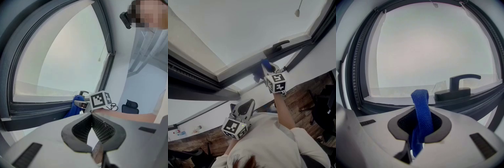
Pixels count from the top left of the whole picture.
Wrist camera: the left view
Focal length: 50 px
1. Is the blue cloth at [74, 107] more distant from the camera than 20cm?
Yes
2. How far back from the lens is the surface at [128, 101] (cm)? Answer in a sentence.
The surface at [128, 101] sits 90.9cm from the camera.
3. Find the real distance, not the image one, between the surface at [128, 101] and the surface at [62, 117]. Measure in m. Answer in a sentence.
Measured in 3D, the distance from the surface at [128, 101] to the surface at [62, 117] is 1.326m.
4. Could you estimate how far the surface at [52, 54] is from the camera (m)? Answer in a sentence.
The distance from the camera to the surface at [52, 54] is 0.202m.
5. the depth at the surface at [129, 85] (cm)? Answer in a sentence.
The camera sees the surface at [129, 85] at a depth of 134.0cm.
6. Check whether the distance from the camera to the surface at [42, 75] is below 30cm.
Yes
